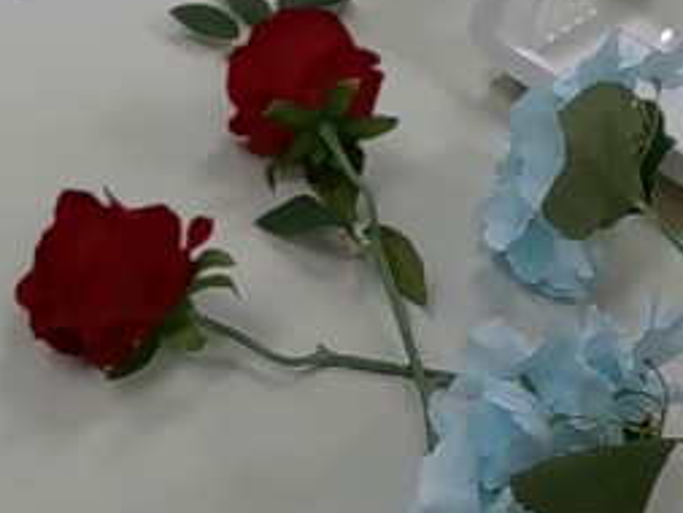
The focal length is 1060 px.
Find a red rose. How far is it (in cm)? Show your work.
Location: (303, 55)
Edges: (233, 102), (360, 48)
Size in pixels = √((360 - 233)² + (102 - 48)²) = 138 px
True size ≈ 7.6 cm
Depth = focal length · true size / size in pixels = 1060 · 7.6 / 138 = 58.4 cm
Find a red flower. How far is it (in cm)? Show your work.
Location: (101, 284)
Edges: (71, 354), (138, 210)
Size in pixels = √((138 - 71)² + (354 - 210)²) = 159 px
True size ≈ 7.2 cm
Depth = focal length · true size / size in pixels = 1060 · 7.2 / 159 = 48.0 cm
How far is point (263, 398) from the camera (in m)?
0.504
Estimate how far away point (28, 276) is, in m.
0.470
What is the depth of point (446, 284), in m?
0.603
